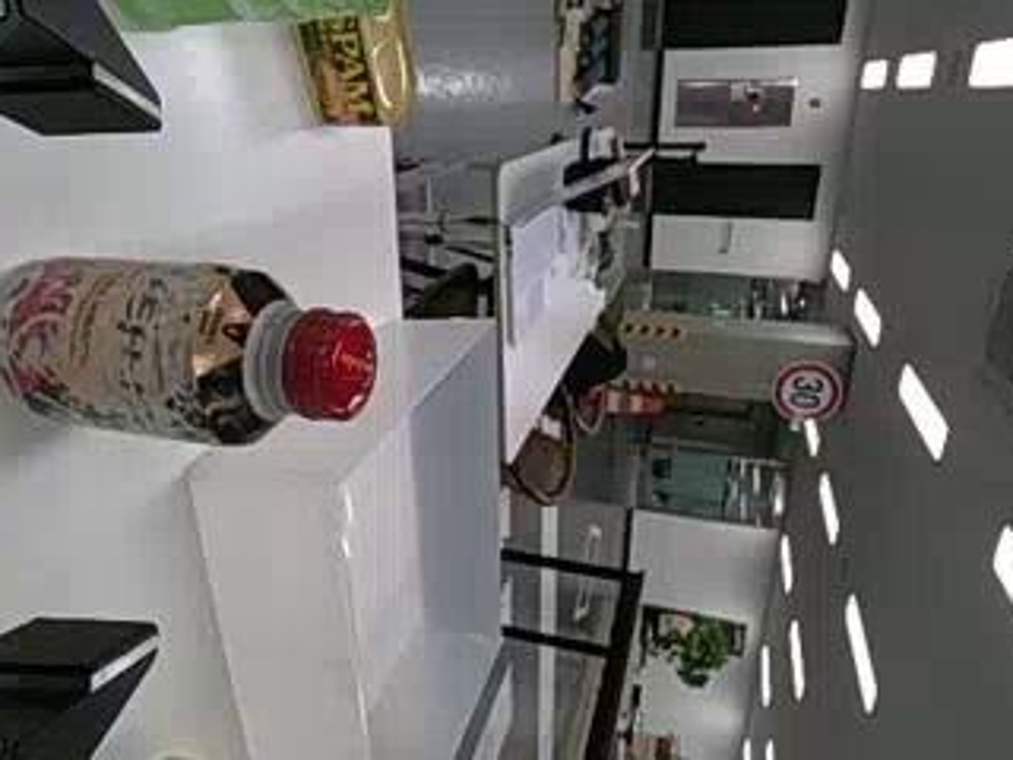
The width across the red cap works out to 1.2 inches.
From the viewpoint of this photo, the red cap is 8.7 inches away.
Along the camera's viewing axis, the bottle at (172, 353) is 8.5 inches out.
